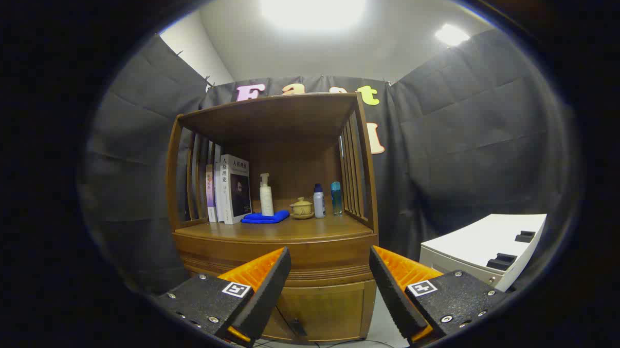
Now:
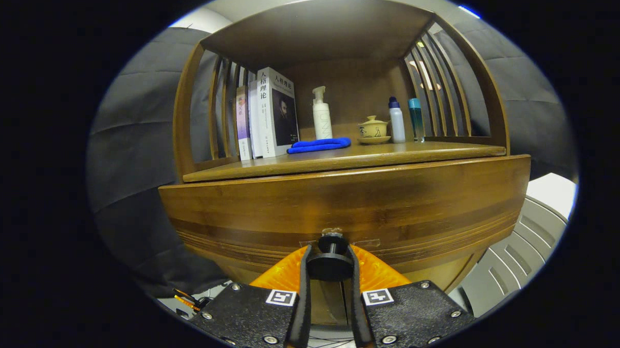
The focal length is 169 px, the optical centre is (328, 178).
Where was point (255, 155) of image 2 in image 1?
[219, 220]
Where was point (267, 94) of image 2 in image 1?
[226, 178]
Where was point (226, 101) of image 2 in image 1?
[199, 176]
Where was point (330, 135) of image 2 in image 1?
[271, 211]
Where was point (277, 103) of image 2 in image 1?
[234, 185]
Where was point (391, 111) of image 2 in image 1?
[315, 194]
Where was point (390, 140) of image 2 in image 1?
[314, 216]
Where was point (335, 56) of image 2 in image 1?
[282, 139]
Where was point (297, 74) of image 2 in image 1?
[252, 151]
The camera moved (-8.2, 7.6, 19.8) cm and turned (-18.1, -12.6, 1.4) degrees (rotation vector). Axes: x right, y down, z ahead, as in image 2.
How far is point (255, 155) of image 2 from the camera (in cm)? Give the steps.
Match in image 1: (219, 220)
Lens distortion: too large to triangulate
Estimated depth ~ 40.2 cm
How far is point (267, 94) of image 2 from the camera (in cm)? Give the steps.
Match in image 1: (226, 178)
Lens distortion: too large to triangulate
Estimated depth ~ 33.9 cm
